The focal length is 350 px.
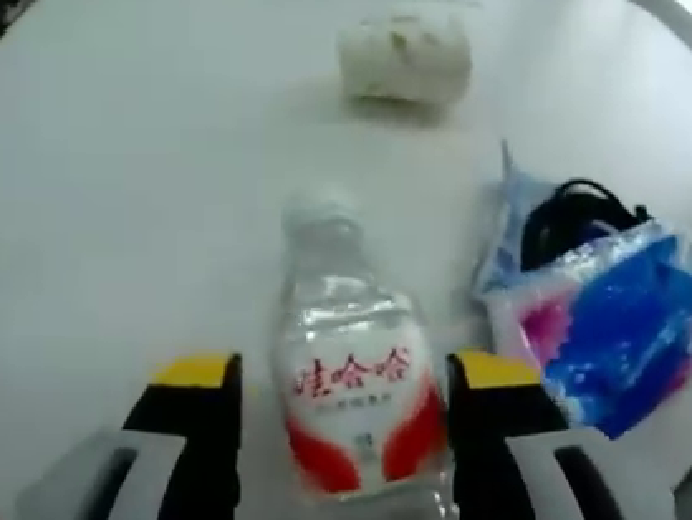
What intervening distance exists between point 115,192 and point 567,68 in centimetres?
46.6

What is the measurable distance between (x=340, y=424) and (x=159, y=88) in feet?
0.842

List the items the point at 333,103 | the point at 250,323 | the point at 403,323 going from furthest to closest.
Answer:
the point at 333,103, the point at 250,323, the point at 403,323

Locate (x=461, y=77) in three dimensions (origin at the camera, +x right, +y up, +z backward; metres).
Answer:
(0.075, 0.115, -0.195)

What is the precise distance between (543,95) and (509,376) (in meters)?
0.299

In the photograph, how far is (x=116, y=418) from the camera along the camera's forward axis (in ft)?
0.408

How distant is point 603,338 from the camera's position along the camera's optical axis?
0.419 ft

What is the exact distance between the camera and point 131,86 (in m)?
0.216

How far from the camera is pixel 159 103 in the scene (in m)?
0.211

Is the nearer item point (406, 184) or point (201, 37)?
point (406, 184)

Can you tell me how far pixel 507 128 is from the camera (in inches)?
9.34

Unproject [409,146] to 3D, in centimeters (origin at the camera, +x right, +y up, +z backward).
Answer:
(4.1, 7.2, -21.5)

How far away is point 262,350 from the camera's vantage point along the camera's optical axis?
150 mm

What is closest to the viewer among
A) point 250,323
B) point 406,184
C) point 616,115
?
point 250,323

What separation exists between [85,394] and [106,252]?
77 mm

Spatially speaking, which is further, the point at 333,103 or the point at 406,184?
the point at 333,103

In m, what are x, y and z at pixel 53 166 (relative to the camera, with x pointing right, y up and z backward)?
(-0.205, 0.056, -0.176)

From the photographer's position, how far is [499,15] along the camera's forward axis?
354mm

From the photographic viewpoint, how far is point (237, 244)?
171 mm

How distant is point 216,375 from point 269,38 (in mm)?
280

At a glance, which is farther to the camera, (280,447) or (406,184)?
(406,184)

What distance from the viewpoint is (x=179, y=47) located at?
9.64 inches

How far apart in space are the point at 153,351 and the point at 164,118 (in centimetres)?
15.7
